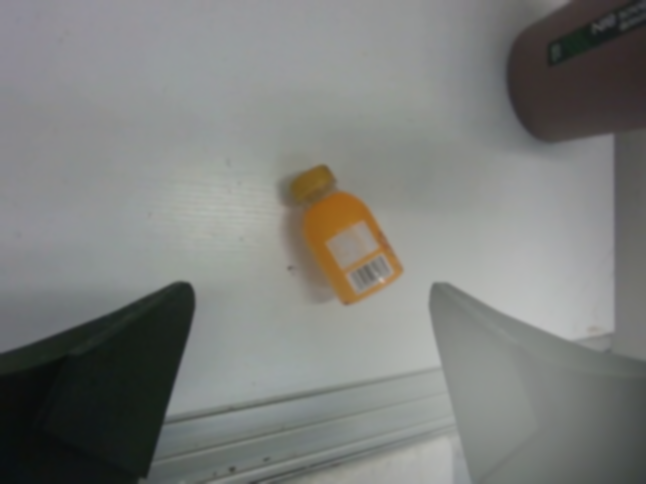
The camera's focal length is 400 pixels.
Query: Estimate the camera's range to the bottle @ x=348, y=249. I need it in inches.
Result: approx. 12.3 in
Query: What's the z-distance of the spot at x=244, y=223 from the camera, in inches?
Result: approx. 13.3 in
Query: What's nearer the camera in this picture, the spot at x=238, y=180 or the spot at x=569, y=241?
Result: the spot at x=238, y=180
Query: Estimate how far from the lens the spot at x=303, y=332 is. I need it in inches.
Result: approx. 14.3 in
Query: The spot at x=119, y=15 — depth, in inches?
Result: approx. 11.6 in
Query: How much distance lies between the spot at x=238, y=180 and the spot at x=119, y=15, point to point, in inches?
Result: approx. 5.9 in
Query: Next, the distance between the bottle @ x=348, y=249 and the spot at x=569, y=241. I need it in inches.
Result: approx. 15.5 in
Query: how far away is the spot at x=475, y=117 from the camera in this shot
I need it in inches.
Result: approx. 18.2 in
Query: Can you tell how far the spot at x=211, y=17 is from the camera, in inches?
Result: approx. 12.8 in
